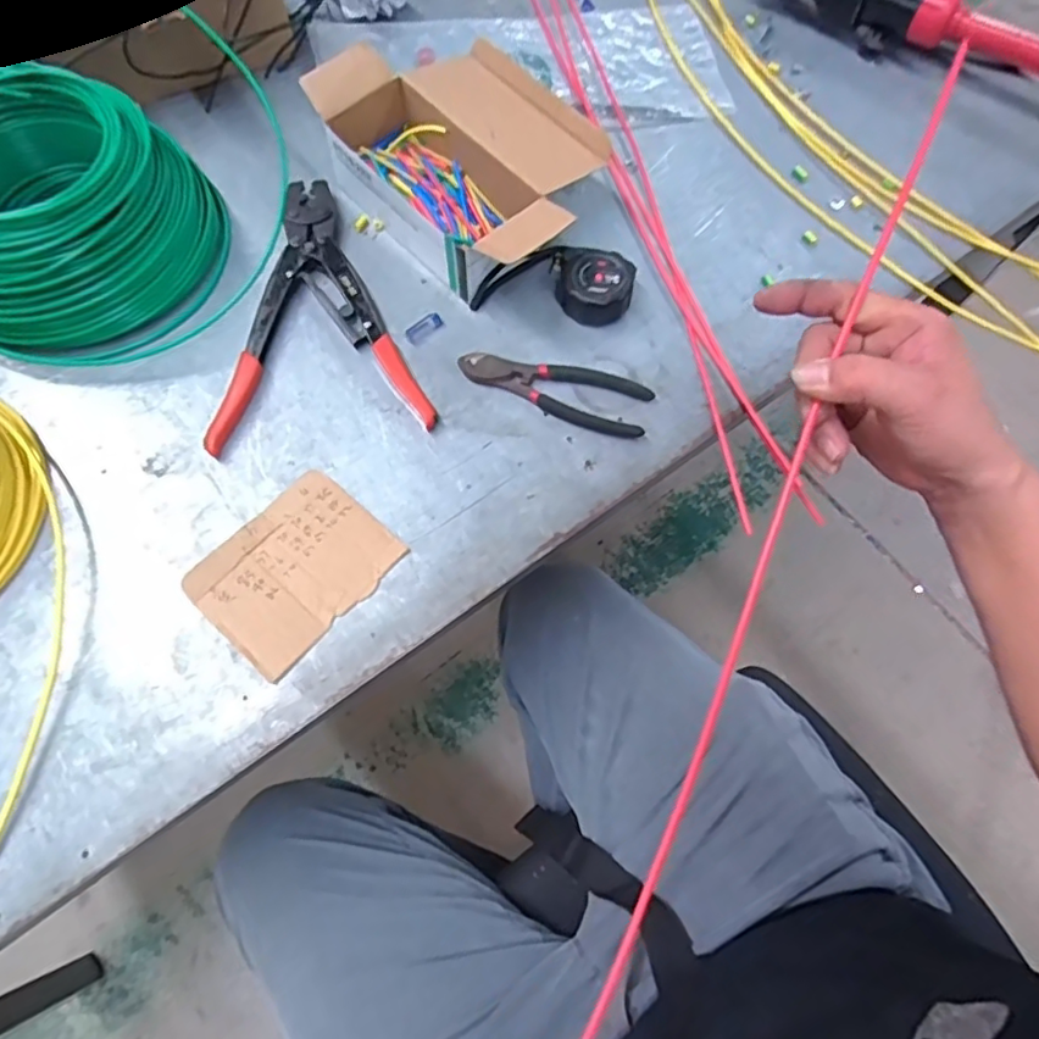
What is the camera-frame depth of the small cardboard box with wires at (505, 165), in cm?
60.5
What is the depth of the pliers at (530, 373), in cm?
56.4
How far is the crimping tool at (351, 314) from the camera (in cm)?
58.1
